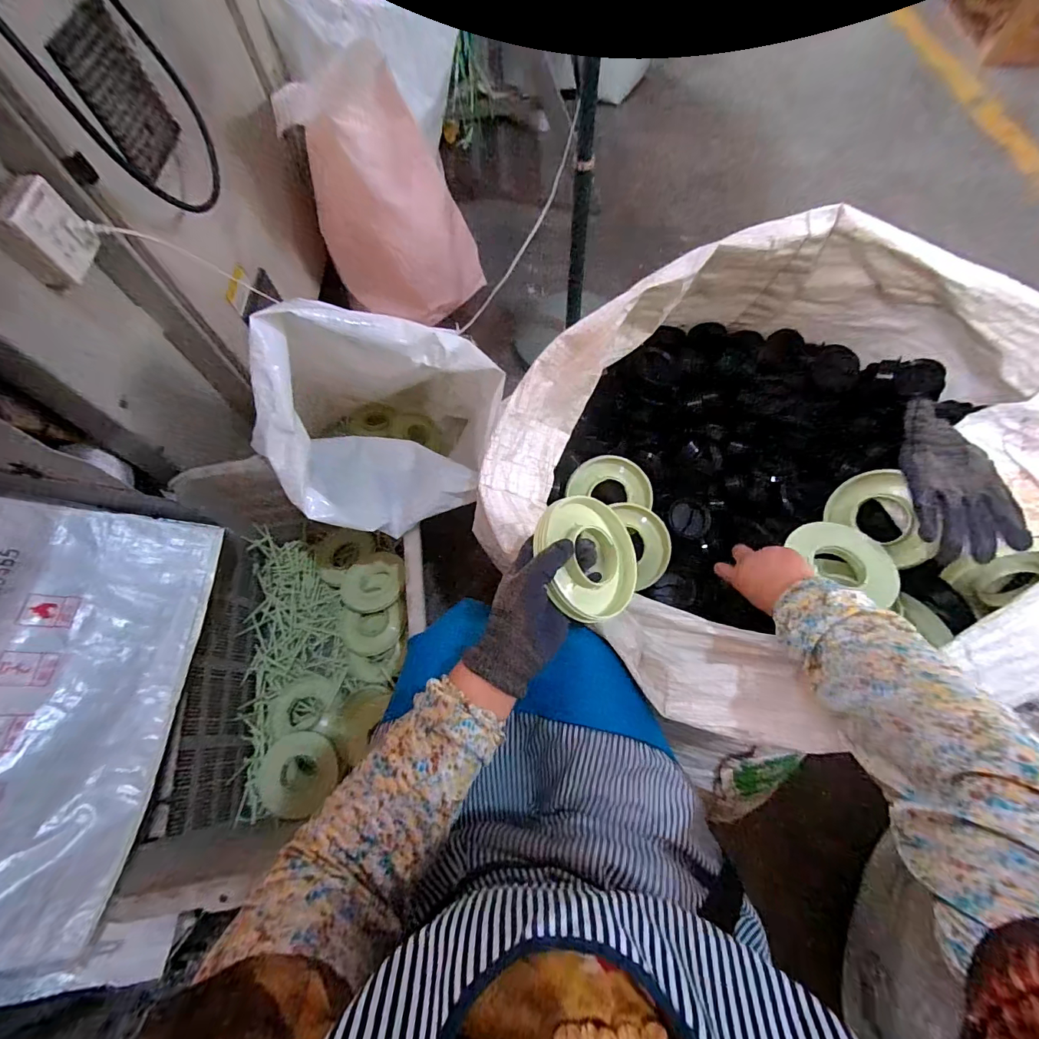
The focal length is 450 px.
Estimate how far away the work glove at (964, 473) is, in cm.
55.9
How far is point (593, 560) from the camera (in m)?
0.464
